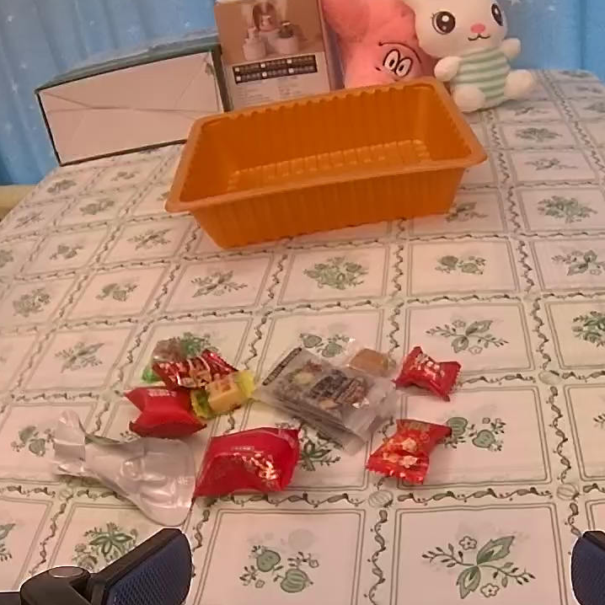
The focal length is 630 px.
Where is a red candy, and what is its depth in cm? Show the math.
Pixel: (258, 459)
Edge pixels: (243, 430), (248, 490)
Size in the image = √((248 − 243)² + (490 − 430)²) = 60 px
Physical size ≈ 3.4 cm
Distance = focal length × physical size ÷ size in the image = 630 × 3.4 ÷ 60 = 35.7 cm
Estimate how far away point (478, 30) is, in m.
0.667
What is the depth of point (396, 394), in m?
0.384
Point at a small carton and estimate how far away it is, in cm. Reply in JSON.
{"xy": [277, 45], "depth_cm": 70.7}
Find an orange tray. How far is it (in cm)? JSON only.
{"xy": [375, 152], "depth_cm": 65.6}
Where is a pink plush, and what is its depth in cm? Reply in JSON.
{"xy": [375, 26], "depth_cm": 70.7}
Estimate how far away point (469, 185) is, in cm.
58.7
